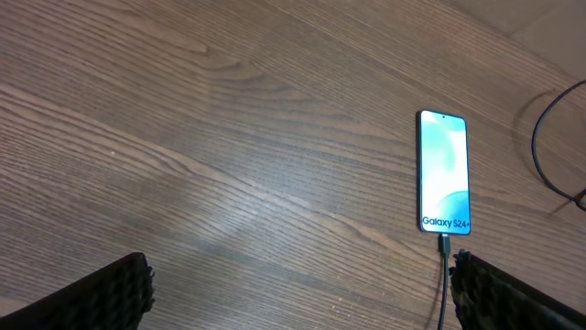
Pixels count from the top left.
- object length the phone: 156 millimeters.
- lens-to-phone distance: 366 millimeters.
